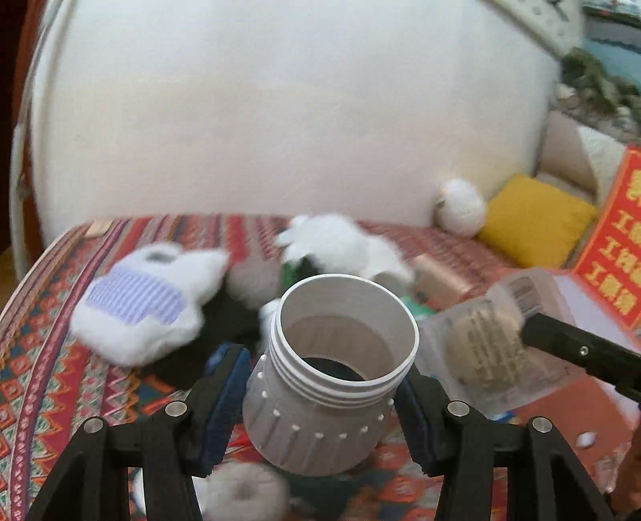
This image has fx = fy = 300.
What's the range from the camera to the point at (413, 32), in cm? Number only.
59.5

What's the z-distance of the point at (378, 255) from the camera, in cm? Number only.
47.0

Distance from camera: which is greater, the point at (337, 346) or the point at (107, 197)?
point at (107, 197)

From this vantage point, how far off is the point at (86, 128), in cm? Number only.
51.3

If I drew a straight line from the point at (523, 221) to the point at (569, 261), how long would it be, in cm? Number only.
21.1

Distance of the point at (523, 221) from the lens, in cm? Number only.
79.5

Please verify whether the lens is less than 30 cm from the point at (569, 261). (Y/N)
N

